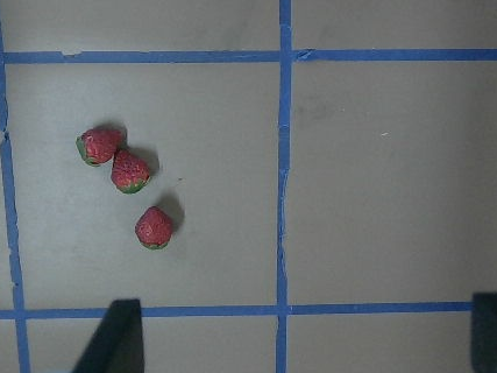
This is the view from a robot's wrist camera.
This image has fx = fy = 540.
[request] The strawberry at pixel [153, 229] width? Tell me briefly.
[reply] My estimate is 3.0cm.
